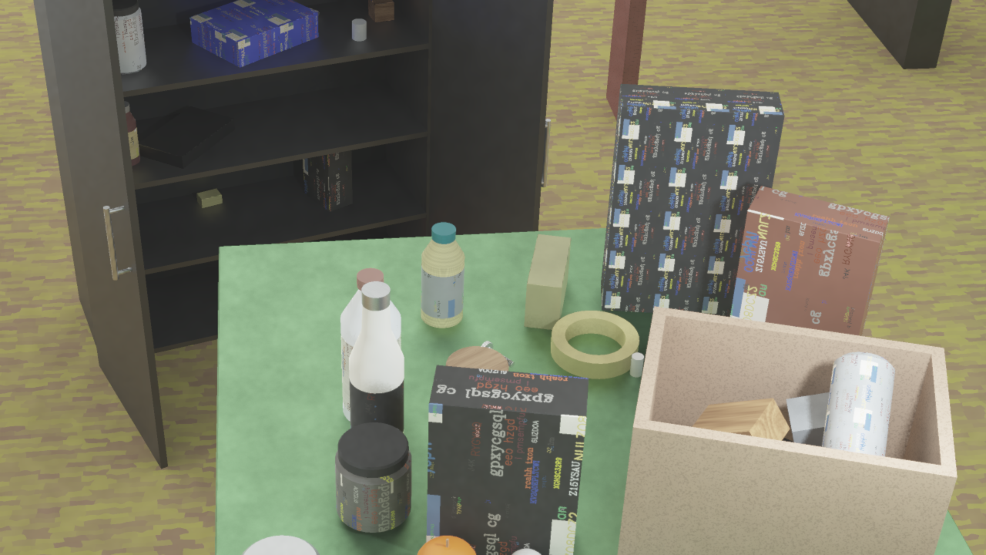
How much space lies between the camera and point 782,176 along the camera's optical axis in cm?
381.4

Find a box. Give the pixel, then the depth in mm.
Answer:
(807, 263), 1690 mm

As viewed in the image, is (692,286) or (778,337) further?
(692,286)

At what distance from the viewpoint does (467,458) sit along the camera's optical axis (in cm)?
144.5

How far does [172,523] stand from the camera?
2.693 meters

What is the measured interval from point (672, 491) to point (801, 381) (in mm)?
221

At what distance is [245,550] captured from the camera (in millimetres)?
1482

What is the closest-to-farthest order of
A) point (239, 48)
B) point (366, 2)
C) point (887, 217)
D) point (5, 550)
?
point (887, 217)
point (5, 550)
point (239, 48)
point (366, 2)

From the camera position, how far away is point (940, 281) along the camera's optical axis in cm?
344.1

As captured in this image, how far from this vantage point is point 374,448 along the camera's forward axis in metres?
1.525

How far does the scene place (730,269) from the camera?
1.858m

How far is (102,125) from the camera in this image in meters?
2.466

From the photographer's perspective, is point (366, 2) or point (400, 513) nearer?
point (400, 513)

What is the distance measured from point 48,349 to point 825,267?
1954mm

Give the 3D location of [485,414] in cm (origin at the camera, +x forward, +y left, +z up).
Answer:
(141.1, 0.7, -13.3)

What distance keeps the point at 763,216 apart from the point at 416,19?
4.850 ft

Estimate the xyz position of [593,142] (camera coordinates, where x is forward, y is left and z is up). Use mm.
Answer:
(3923, -272, 363)

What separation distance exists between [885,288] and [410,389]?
1.947 metres
